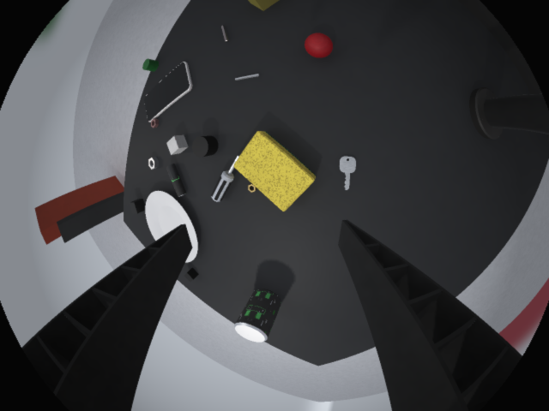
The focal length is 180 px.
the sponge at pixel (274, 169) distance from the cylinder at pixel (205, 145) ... 12.5 cm
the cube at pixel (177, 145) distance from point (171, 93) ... 12.2 cm
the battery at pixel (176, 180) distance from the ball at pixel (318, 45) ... 35.0 cm
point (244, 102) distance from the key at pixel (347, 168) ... 19.4 cm
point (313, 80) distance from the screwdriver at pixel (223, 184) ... 22.1 cm
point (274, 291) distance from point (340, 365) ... 238.9 cm
